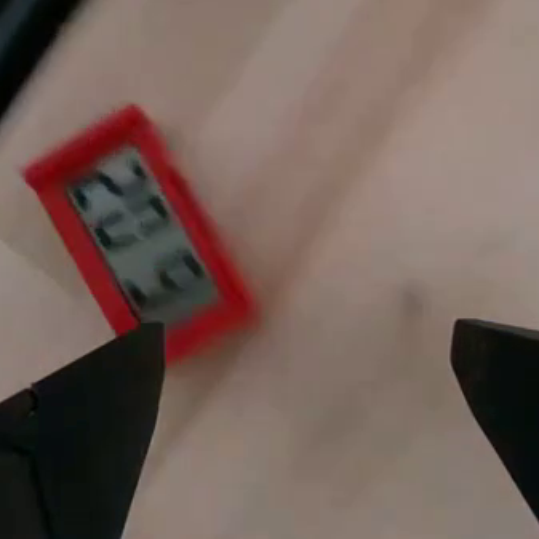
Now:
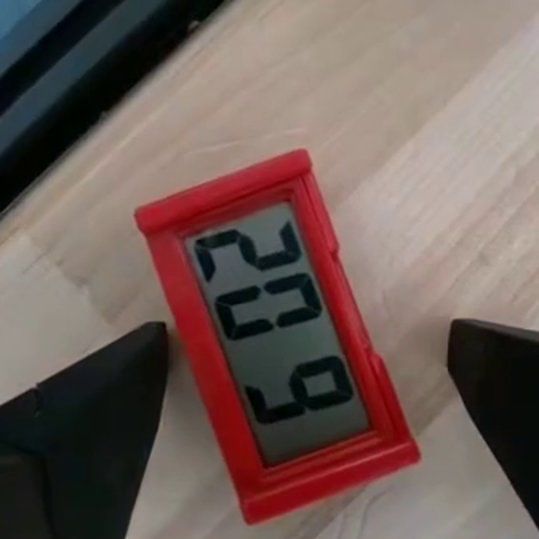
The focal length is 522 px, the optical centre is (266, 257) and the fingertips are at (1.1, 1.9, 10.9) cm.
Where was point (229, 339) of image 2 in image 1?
[108, 252]
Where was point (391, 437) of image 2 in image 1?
[234, 302]
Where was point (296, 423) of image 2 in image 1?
[169, 303]
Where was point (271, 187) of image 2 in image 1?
[117, 136]
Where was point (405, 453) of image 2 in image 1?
[245, 311]
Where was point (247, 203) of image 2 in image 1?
[103, 150]
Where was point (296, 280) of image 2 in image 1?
[148, 200]
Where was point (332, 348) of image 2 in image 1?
[183, 246]
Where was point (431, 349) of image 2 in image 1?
[263, 239]
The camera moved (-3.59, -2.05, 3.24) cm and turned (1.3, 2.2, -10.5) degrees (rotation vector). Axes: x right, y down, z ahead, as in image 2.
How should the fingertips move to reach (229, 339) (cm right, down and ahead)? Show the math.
Match in image 1: (108, 252)
Lens distortion: small
With the camera's turn undone = (108, 252) rotated by (-1.3, -2.2, 10.5) degrees = (89, 233)
Disparity in x = 89 - 229 = -140 px
Pixels from centre = 89 - 266 = -177 px
Depth = (focal length · move right - pixels from centre · move ahead) / disparity = (522 · (-3.59) - (-177) · 3.24) / (-140) = (-1873.98 - (-573.48)) / (-140) = -1300.5 / (-140) = 9.3 cm
Right of the camera = (x - centre x) · depth / focal length = (229 - 266) · 9.3 / 522 = -0.7 cm
Down from the camera = (y - centre y) · depth / focal length = (339 - 257) · 9.3 / 522 = 1.5 cm
From the fingertips = (right, down, depth) - fingertips = (-0.7, 1.5, 9.3) - (1.1, 1.9, 10.9) = (-1.8, -0.4, -1.6) cm
Is that point where the fingertips would close? yes
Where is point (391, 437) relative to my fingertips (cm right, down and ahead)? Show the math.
Match in image 1: (234, 302)
Lens distortion: small
With the camera's turn undone = (234, 302) rotated by (-1.3, -2.2, 10.5) degrees = (205, 306)
Disparity in x = 205 - 391 = -186 px
Pixels from centre = 205 - 266 = -61 px
Depth = (focal length · move right - pixels from centre · move ahead) / disparity = (522 · (-3.59) - (-61) · 3.24) / (-186) = (-1873.98 - (-197.64)) / (-186) = -1676.34 / (-186) = 9.0 cm
Right of the camera = (x - centre x) · depth / focal length = (391 - 266) · 9.0 / 522 = 2.2 cm
Down from the camera = (y - centre y) · depth / focal length = (437 - 257) · 9.0 / 522 = 3.1 cm
From the fingertips = (right, down, depth) - fingertips = (2.2, 3.1, 9.0) - (1.1, 1.9, 10.9) = (1.1, 1.2, -1.9) cm
Is that point where the fingertips would close? yes
